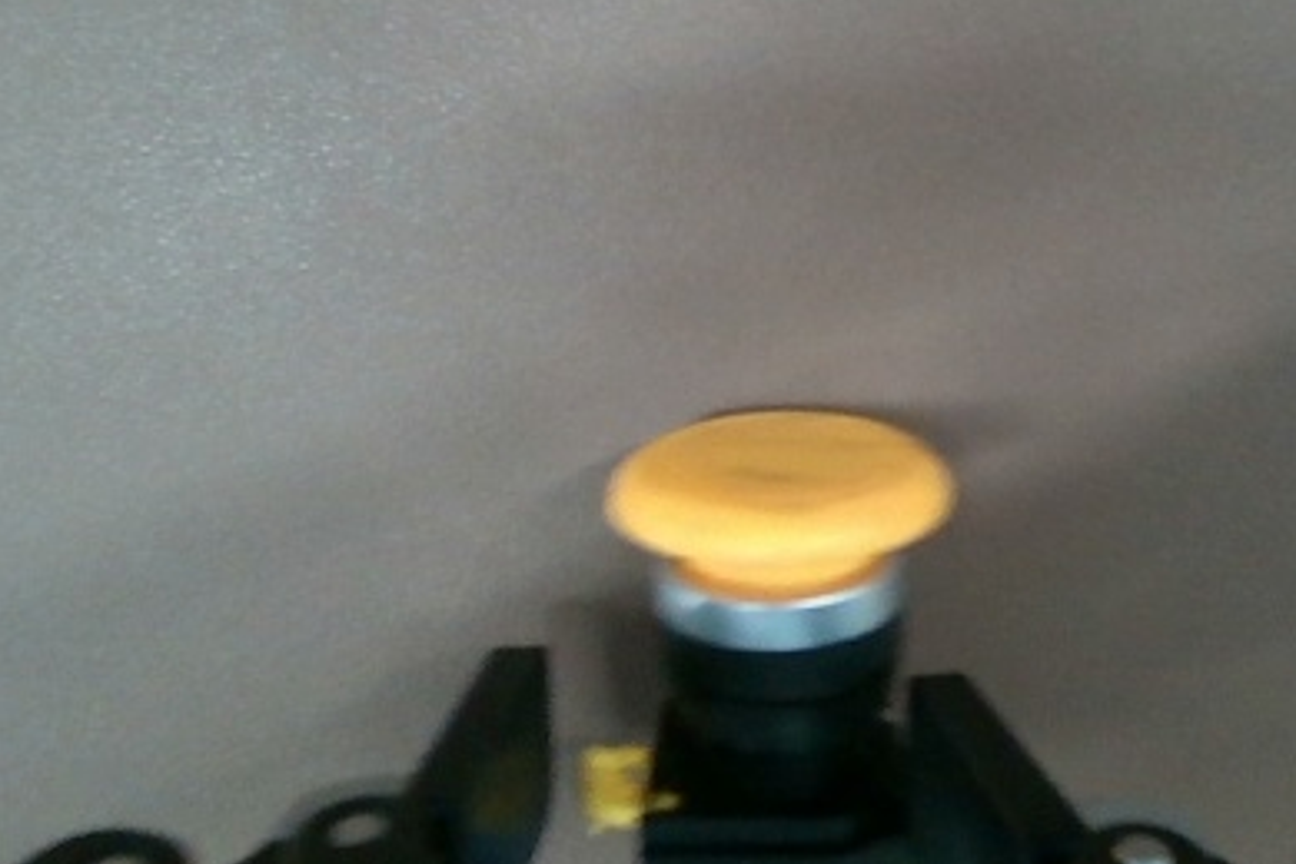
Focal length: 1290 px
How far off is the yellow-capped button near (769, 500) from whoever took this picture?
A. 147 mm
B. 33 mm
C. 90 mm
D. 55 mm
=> A.
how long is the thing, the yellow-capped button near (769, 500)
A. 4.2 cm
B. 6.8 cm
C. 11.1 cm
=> A.
